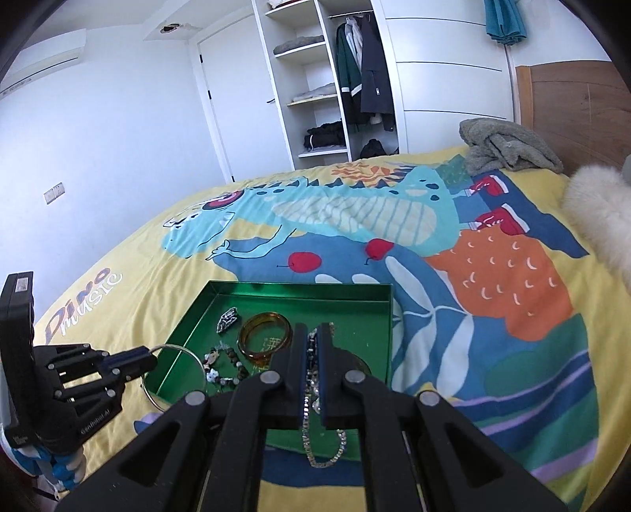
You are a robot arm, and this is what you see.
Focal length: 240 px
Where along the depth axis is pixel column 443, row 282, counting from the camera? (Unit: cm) 29.0
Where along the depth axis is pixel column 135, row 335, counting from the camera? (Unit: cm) 35.6
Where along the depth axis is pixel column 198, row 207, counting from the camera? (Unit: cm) 93.7
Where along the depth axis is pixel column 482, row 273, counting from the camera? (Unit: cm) 29.3
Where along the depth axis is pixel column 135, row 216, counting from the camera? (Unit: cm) 156.9
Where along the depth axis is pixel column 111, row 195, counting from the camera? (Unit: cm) 132.7
